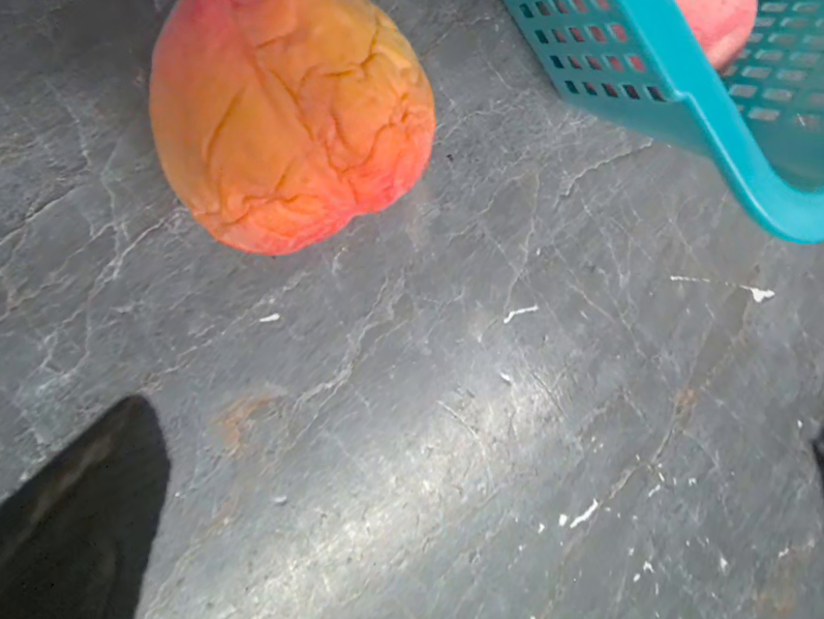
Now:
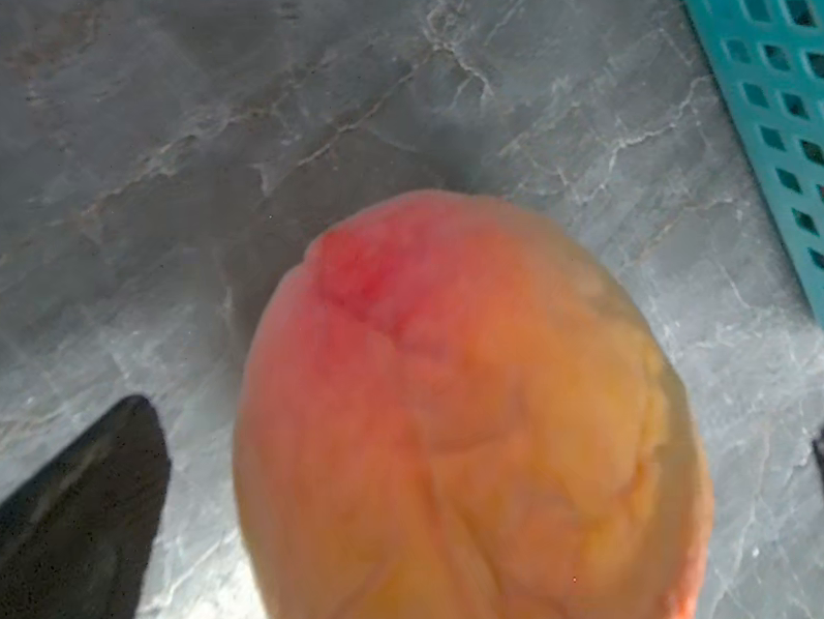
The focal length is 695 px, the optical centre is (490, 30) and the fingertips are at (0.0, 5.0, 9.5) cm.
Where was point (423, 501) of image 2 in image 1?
[251, 67]
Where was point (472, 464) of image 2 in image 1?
[275, 46]
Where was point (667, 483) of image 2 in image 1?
[390, 70]
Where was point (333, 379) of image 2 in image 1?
[200, 23]
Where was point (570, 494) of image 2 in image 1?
[330, 59]
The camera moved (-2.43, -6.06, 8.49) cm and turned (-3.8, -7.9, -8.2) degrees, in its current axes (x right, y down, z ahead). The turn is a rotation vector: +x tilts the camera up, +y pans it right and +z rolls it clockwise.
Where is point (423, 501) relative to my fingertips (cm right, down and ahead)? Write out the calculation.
In image 1: (251, 67)
Lens distortion: small
With the camera's turn undone = (251, 67) rotated by (3.8, 7.9, 8.2) degrees = (354, -6)
Parallax in y = -6 - 501 = -507 px
Pixels from centre = -6 - 30 = -36 px
Depth = (focal length * move down - pixels from centre * move ahead) / parallax = (695 * (-6.06) - (-36) * 8.49) / (-507) = (-4211.7 - (-305.64)) / (-507) = -3906.06 / (-507) = 7.7 cm
Right of the camera ~ -0.7 cm
Down from the camera ~ 4.9 cm
Offset = (right, down, depth) - fingertips = (-0.7, 4.9, 7.7) - (0.0, 5.0, 9.5) = (-0.7, -0.1, -1.8) cm
Is that point where the fingertips would close? yes
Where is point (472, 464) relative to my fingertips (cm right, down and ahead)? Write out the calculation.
In image 1: (275, 46)
Lens distortion: small
With the camera's turn undone = (275, 46) rotated by (3.8, 7.9, 8.2) degrees = (379, -23)
Parallax in y = -23 - 464 = -487 px
Pixels from centre = -23 - 30 = -53 px
Depth = (focal length * move down - pixels from centre * move ahead) / parallax = (695 * (-6.06) - (-53) * 8.49) / (-487) = (-4211.7 - (-449.97)) / (-487) = -3761.73 / (-487) = 7.7 cm
Right of the camera ~ -0.2 cm
Down from the camera ~ 4.5 cm
Offset = (right, down, depth) - fingertips = (-0.2, 4.5, 7.7) - (0.0, 5.0, 9.5) = (-0.2, -0.5, -1.8) cm
Is that point where the fingertips would close? maybe
